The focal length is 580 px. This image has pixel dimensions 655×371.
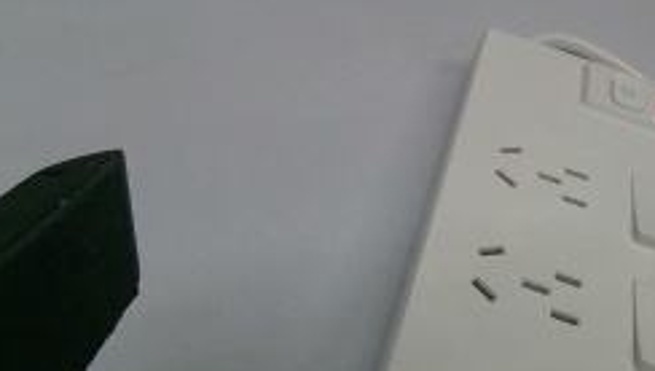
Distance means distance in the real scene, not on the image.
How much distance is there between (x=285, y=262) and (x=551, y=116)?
4.51 inches

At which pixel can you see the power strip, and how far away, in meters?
(554, 289), 0.169 meters

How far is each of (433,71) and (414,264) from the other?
4.93 inches

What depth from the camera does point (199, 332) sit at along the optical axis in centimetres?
18.0

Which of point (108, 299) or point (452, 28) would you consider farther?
point (452, 28)

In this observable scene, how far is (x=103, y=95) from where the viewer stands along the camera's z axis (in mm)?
237

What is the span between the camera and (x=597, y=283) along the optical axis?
0.562ft

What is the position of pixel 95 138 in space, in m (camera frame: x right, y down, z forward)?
(-0.086, -0.018, 0.223)

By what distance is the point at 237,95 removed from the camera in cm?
24.5

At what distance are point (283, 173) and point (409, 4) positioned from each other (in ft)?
0.440

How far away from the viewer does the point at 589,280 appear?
0.564ft

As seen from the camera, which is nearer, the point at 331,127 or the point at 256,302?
the point at 256,302

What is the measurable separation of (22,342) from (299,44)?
0.721 ft

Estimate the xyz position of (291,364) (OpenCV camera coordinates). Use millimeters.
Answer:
(-10, 53, 176)

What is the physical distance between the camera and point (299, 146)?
9.09 inches

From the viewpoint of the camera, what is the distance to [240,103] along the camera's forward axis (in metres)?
0.242

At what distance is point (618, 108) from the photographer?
223 millimetres
